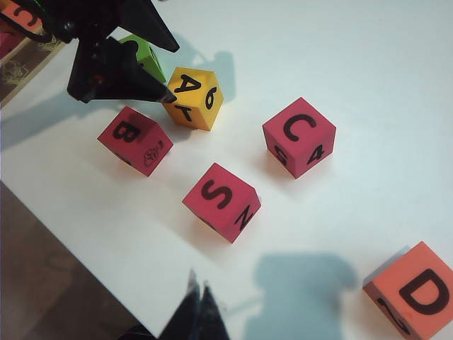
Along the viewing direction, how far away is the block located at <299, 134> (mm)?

Approximately 310mm

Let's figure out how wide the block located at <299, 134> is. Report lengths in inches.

Approximately 2.6in

